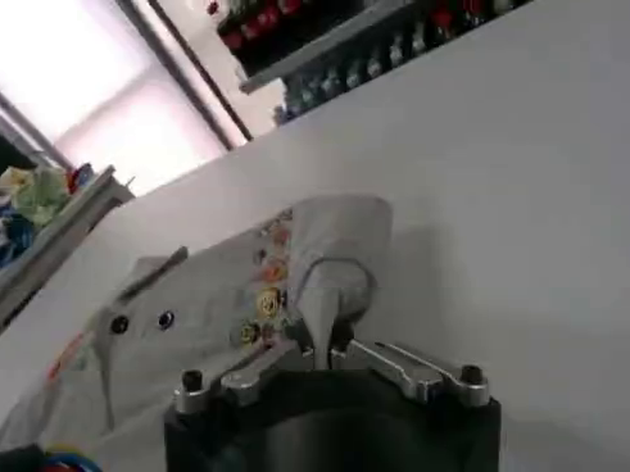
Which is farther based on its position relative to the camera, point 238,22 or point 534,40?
point 238,22

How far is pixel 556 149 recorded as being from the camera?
0.817ft

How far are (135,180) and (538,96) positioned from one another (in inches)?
113.21

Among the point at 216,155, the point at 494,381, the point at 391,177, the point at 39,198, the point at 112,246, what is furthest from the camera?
the point at 216,155

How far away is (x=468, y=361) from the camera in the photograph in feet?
0.598

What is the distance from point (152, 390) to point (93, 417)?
0.055 metres

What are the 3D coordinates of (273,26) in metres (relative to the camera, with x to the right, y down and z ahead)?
(-0.122, -0.618, 1.258)

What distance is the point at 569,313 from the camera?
173 mm

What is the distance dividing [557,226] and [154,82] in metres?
2.405

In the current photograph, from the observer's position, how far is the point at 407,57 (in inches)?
47.88

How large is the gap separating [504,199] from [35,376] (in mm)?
470

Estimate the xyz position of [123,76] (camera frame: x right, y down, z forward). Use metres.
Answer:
(-1.035, -0.863, 2.284)

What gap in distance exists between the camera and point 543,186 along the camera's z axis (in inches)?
9.18

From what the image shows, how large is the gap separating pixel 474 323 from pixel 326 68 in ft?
4.574

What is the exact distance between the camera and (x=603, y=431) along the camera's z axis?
0.447 feet

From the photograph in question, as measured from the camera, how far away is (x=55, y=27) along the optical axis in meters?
2.191

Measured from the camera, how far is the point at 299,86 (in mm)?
1539

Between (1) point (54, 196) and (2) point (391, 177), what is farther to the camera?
(1) point (54, 196)

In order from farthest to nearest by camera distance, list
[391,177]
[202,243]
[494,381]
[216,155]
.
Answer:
1. [216,155]
2. [202,243]
3. [391,177]
4. [494,381]

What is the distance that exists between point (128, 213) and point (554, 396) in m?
0.692

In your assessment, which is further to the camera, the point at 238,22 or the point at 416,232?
the point at 238,22

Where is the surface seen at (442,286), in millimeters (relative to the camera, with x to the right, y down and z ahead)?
(66, 26, 221)

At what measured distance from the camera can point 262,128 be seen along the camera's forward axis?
224.4cm
